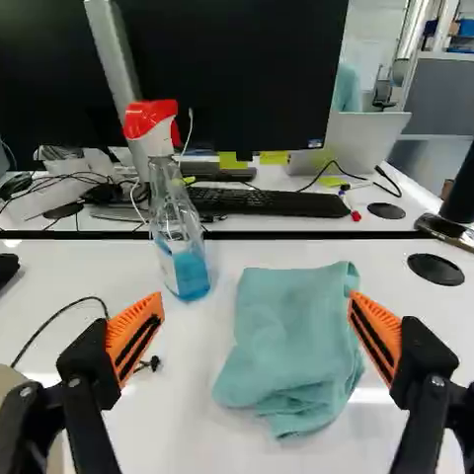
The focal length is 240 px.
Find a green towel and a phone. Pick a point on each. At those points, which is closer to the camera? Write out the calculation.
Green towel: pixel (293, 367), depth ≈ 23.4 cm
Phone: pixel (455, 234), depth ≈ 50.2 cm
Comparison: 23.4 < 50.2
Closer: green towel
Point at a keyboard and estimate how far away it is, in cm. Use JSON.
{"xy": [209, 199], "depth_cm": 58.5}
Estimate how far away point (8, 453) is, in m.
0.08
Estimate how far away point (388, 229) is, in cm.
53.5
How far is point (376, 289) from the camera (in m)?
0.39
